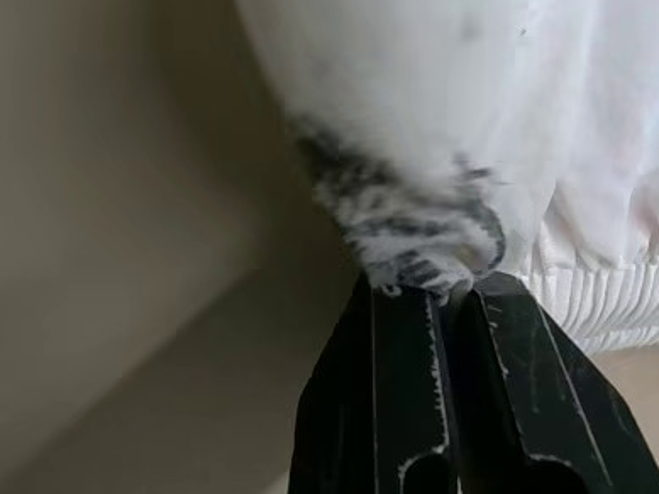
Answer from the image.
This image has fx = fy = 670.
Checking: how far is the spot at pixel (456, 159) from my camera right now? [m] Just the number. 0.070
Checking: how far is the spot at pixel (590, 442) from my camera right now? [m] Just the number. 0.060
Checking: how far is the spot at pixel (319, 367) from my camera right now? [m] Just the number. 0.069
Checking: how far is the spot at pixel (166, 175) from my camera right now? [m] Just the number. 0.079
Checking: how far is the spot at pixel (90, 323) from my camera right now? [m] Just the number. 0.083
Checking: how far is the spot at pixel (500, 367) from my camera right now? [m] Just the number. 0.065
